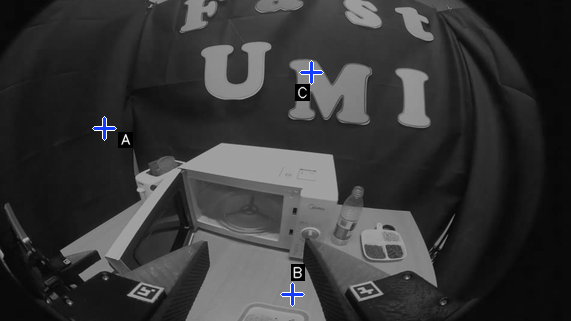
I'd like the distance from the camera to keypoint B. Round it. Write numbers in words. thirty-six centimetres
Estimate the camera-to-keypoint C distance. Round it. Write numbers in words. seventy-three centimetres
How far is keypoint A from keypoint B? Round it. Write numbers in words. one hundred sixteen centimetres
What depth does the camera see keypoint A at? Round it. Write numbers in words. sixty-six centimetres
